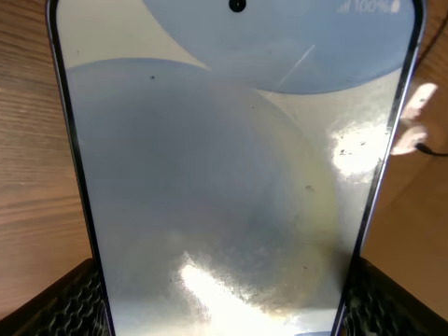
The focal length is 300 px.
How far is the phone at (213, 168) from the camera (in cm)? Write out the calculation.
True size ≈ 7.9 cm
Endpoints: (76, 168), (383, 168)
Size in the image = 383 − 76 = 307 px
Depth = focal length × true size / size in the image = 300 × 7.9 / 307 = 7.7 cm
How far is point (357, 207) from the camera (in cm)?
8.2
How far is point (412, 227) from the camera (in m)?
0.827
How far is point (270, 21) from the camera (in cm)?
6.5
